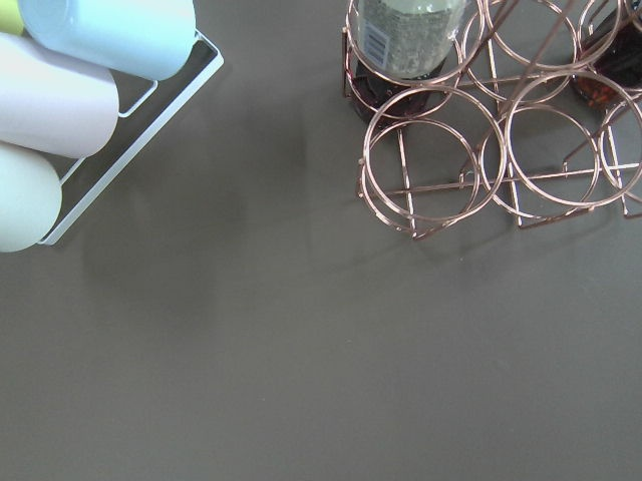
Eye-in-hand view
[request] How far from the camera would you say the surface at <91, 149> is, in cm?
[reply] roughly 32.9 cm
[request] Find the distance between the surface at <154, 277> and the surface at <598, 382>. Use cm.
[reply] roughly 38.4 cm
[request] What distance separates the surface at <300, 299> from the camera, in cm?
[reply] roughly 40.0 cm
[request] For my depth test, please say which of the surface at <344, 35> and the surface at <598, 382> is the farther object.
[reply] the surface at <598, 382>
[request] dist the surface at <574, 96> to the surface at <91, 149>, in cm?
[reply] roughly 39.5 cm
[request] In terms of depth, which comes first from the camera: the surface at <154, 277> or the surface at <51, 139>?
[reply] the surface at <51, 139>
